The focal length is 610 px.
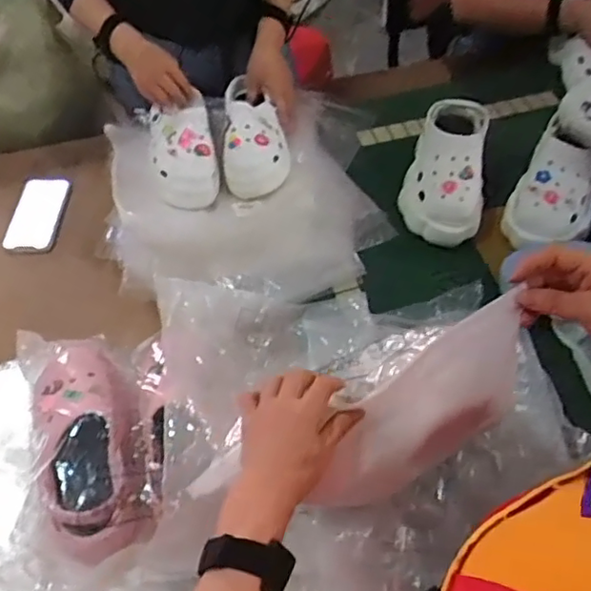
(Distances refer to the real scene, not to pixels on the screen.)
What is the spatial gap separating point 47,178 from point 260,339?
552mm

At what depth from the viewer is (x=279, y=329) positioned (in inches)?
35.25

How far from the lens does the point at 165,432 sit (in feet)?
2.213

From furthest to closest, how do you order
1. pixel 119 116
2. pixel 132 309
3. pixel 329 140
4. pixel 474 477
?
1. pixel 119 116
2. pixel 329 140
3. pixel 132 309
4. pixel 474 477

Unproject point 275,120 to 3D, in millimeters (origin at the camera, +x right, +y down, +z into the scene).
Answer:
(-36, -309, 1069)

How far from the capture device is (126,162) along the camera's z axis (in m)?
0.978

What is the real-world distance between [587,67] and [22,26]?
106.6cm

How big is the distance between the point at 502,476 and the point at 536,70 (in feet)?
3.337

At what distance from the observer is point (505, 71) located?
1369 mm

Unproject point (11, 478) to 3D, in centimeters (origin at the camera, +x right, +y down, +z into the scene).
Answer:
(-35.6, 22.9, 76.1)

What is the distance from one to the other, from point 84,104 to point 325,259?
2.234 feet

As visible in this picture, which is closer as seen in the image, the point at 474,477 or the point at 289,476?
the point at 289,476

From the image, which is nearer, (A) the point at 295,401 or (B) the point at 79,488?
(A) the point at 295,401

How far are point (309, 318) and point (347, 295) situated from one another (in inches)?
3.22

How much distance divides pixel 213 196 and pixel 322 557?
0.587 meters

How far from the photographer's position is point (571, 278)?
0.467 meters

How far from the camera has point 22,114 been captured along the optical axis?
3.918ft

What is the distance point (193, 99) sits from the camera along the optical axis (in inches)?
42.46

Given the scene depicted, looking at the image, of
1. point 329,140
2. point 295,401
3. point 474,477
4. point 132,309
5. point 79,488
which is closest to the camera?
point 295,401

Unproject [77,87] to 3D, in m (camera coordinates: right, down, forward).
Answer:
(-0.450, -0.431, 1.251)

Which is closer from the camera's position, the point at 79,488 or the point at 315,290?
the point at 79,488

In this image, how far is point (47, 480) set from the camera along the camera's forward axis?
0.677 meters

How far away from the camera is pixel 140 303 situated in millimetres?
882
